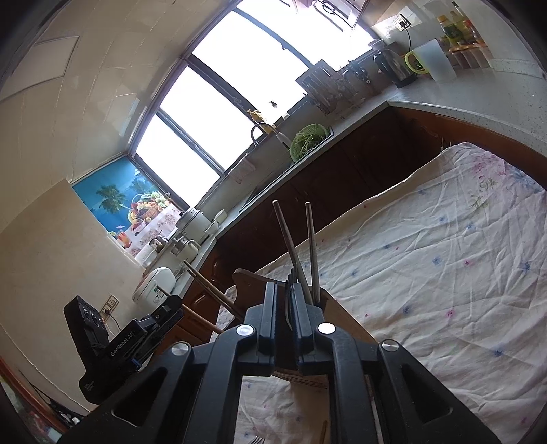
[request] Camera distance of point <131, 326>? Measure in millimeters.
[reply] 151 millimeters
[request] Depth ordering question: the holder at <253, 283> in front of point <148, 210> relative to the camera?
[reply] yes
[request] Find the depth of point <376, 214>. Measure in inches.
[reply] 15.0 inches
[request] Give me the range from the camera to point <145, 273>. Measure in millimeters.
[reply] 1459 millimeters
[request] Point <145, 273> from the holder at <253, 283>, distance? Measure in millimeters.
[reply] 1672 millimeters
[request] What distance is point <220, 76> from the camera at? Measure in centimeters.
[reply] 145.5 centimeters
